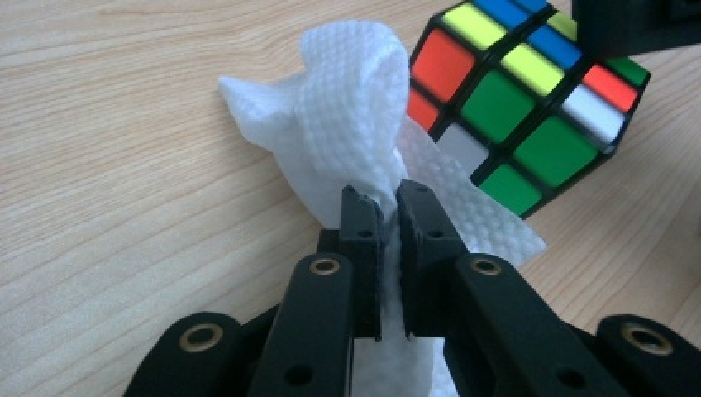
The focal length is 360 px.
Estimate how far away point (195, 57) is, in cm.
15.3
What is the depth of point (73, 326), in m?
0.100
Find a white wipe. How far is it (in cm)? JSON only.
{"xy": [324, 118], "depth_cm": 7.1}
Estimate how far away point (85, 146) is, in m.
0.125
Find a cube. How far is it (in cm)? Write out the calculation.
Position in the image: (521, 105)
Edges: (423, 34), (605, 158)
Size in the image = sqrt((605 - 423)^2 + (158 - 34)^2) = 220 px
Real size ≈ 6.1 cm
Depth = focal length * real size / size in the image = 360 * 6.1 / 220 = 10.0 cm
